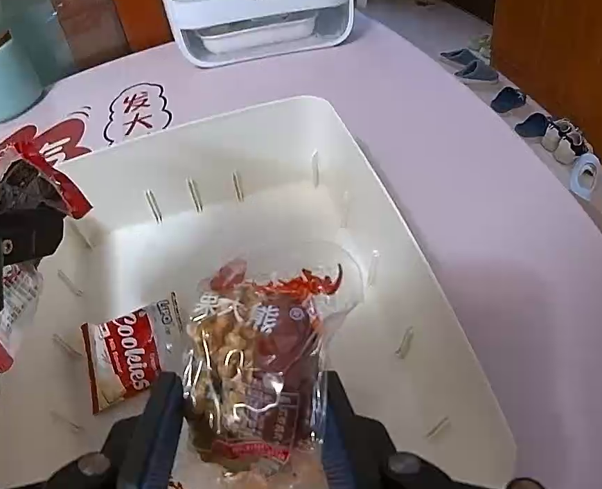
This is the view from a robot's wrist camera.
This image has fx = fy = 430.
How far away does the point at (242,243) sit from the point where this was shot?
342 millimetres

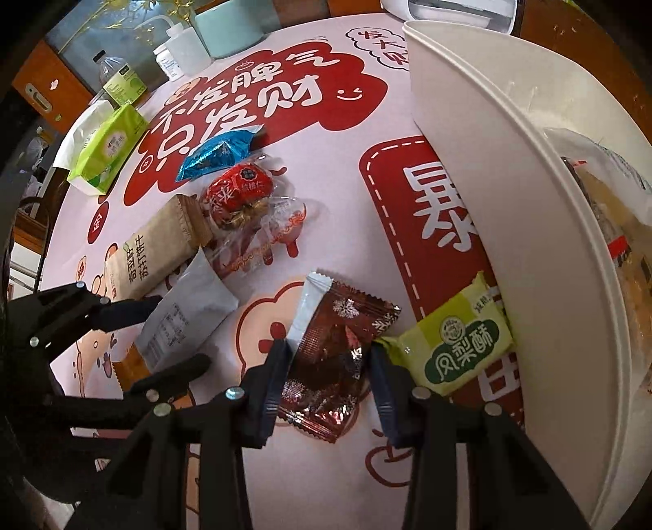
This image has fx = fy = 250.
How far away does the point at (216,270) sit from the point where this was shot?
158 millimetres

